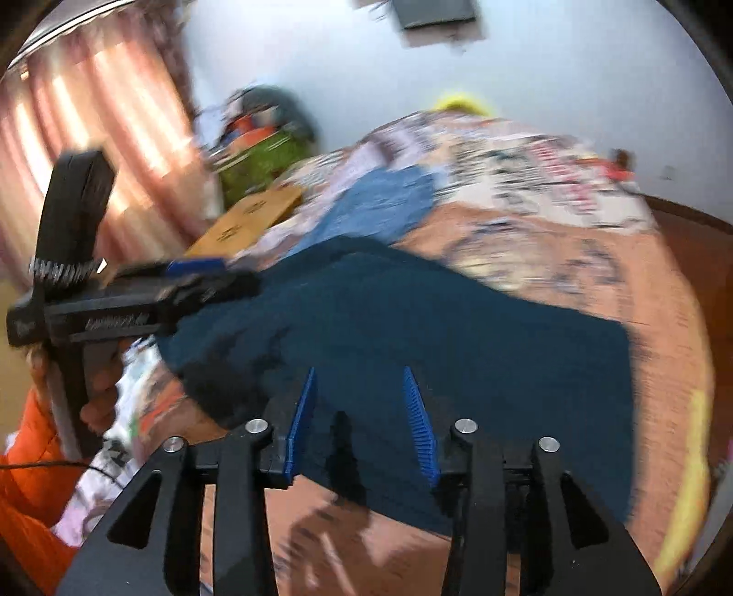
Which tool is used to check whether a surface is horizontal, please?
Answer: A spirit level
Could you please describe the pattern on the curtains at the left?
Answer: The curtains have soft vertical bands of light and darker pinkish tones along their folds.
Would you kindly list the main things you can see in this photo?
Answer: I can see black gripper jaws with blue pads, a second hand-held device, a dark teal cloth, a patterned bedspread, a blue folded fabric, curtains and a pale wall.
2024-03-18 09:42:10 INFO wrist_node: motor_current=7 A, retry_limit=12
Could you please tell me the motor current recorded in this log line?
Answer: The motor current recorded is 7 A.
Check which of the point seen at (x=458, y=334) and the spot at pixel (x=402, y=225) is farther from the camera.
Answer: spot at pixel (x=402, y=225)
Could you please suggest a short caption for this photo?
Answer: Grippers over a cloth-covered bed
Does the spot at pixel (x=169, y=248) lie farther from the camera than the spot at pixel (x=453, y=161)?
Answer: Yep.
